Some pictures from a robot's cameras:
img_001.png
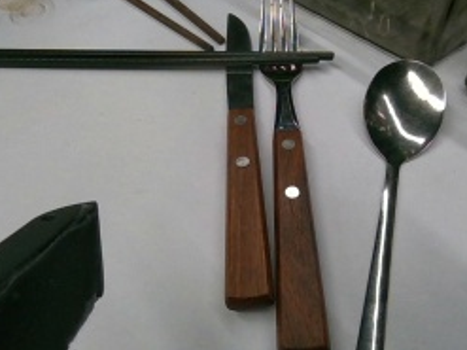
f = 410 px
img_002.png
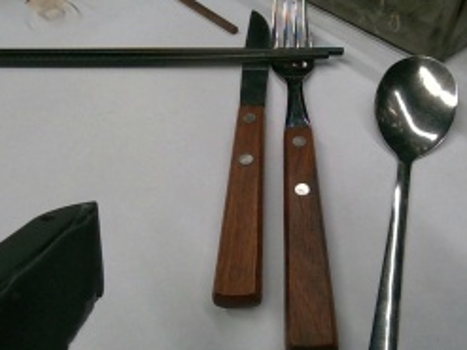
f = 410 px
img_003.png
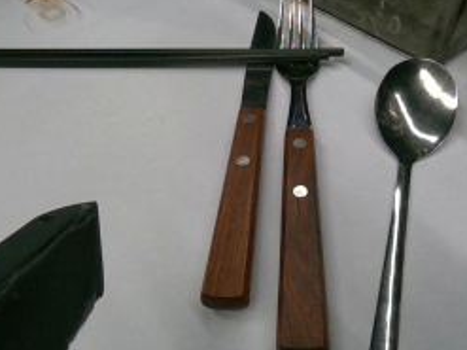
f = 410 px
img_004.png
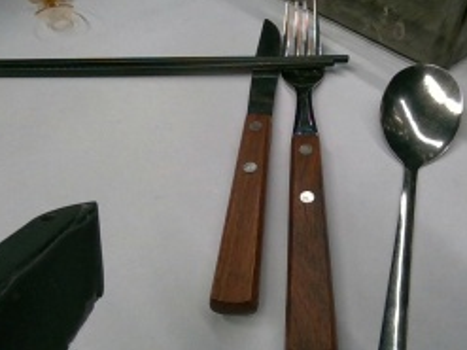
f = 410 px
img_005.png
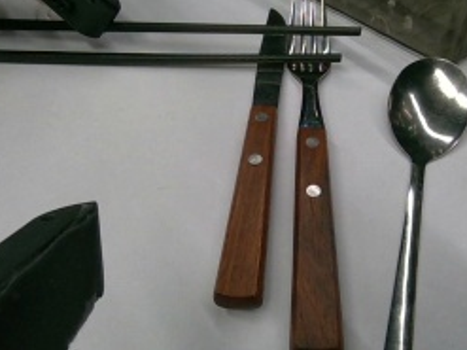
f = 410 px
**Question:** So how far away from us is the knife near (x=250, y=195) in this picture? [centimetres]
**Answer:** about 15.7cm

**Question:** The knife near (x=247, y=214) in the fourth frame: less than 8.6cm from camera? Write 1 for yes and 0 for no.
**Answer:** 0

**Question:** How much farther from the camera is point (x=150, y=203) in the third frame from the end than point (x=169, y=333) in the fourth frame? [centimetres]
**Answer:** 3.5cm

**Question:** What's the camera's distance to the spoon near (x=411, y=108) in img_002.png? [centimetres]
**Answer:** about 17.7cm

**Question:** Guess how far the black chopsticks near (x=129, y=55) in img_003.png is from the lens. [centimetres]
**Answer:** about 24.3cm

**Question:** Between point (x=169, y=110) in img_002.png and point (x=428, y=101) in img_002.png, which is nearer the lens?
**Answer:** point (x=428, y=101) in img_002.png

